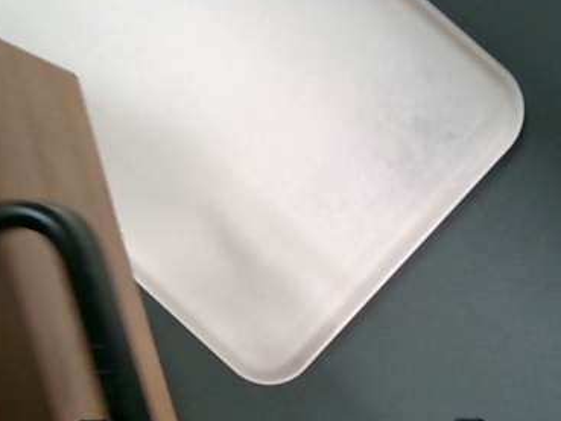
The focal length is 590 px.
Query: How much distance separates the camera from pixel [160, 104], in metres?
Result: 0.419 metres
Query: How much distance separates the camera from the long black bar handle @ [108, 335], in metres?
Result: 0.160 metres
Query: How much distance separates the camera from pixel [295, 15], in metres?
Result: 0.402 metres
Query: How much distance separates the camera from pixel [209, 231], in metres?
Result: 0.418 metres
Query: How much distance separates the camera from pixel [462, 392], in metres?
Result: 0.397 metres
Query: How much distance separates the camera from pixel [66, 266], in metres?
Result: 0.163 metres
